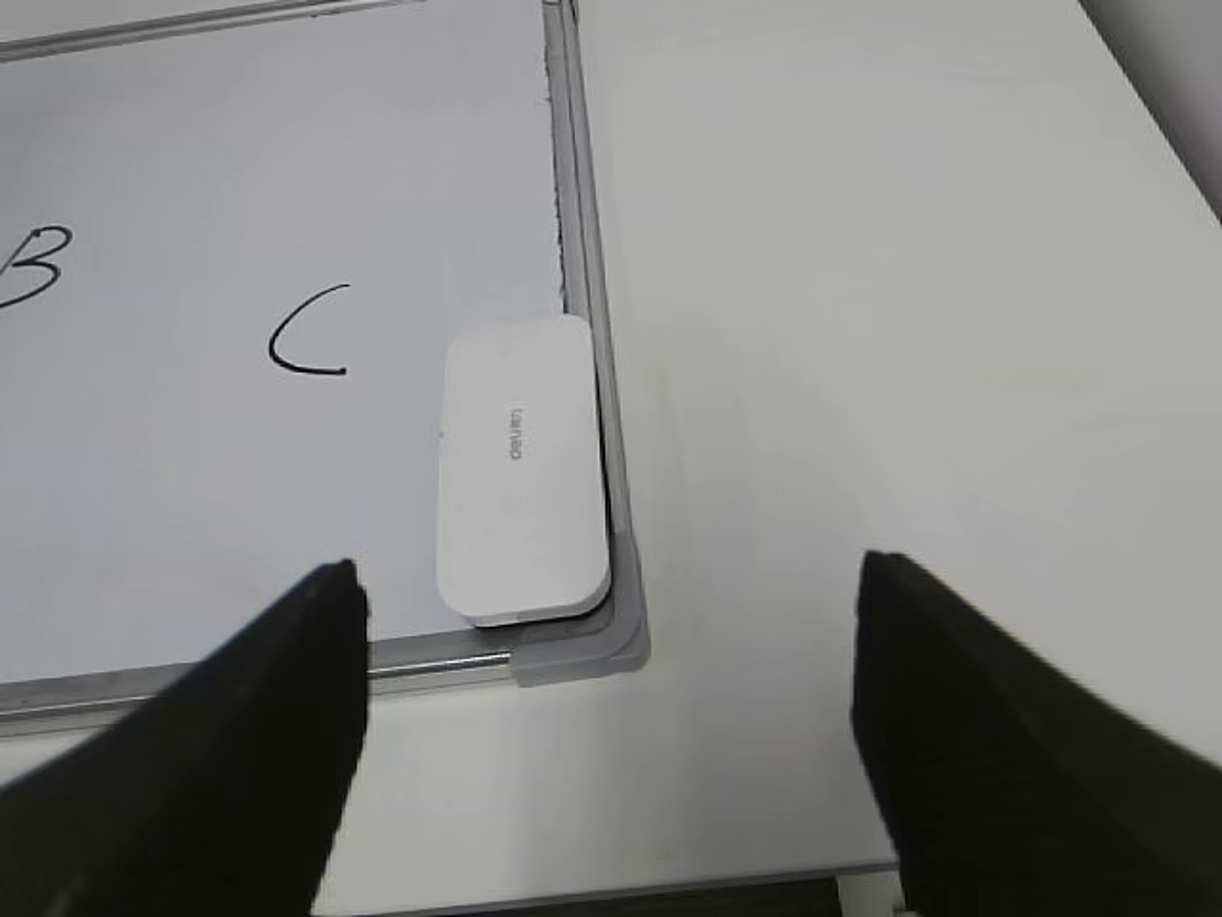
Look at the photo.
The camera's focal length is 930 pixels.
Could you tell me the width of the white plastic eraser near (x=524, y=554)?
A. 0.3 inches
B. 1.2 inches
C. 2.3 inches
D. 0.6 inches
C.

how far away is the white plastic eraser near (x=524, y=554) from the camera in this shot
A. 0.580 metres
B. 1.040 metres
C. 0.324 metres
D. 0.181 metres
C.

